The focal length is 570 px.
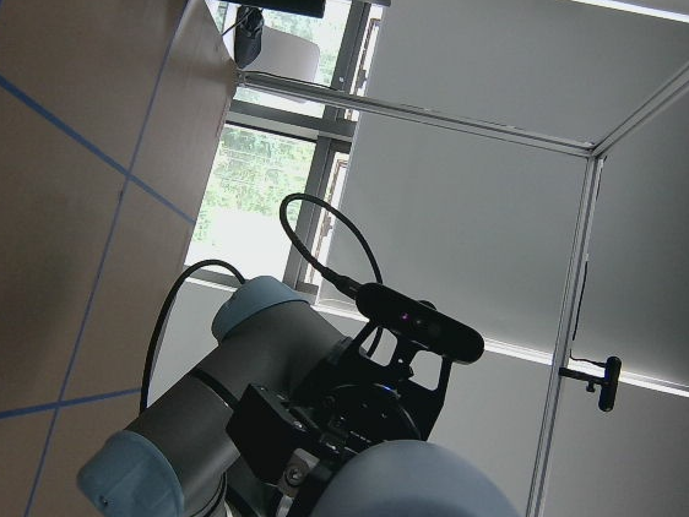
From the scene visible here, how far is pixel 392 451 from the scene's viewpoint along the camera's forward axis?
0.23 metres

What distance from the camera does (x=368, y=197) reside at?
2409 mm

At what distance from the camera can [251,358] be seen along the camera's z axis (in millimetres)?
462

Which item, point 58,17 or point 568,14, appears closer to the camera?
point 58,17

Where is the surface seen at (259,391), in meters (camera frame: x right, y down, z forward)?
(-0.045, 0.070, 0.300)

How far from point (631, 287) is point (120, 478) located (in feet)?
7.76

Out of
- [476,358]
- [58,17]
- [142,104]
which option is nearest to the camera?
[476,358]

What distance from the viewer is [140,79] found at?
925 mm

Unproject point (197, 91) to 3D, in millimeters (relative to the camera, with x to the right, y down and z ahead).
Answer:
(-296, -339, 1159)

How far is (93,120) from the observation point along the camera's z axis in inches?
32.53

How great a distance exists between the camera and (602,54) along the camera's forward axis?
97.89 inches

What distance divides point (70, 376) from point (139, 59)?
0.52 meters

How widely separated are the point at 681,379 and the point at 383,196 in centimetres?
143.6

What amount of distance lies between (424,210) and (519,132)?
105.9cm

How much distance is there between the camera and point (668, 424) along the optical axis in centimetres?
223.2

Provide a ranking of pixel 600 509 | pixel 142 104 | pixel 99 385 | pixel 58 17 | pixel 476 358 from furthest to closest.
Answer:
pixel 600 509
pixel 99 385
pixel 142 104
pixel 58 17
pixel 476 358

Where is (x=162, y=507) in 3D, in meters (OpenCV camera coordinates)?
(-0.122, 0.168, 0.387)

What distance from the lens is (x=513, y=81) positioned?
8.199ft

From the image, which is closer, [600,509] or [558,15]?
[600,509]

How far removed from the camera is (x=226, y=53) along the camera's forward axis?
126.4cm

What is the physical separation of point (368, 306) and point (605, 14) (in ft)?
8.74

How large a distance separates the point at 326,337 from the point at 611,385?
99.1 cm

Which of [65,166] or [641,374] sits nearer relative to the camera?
[65,166]
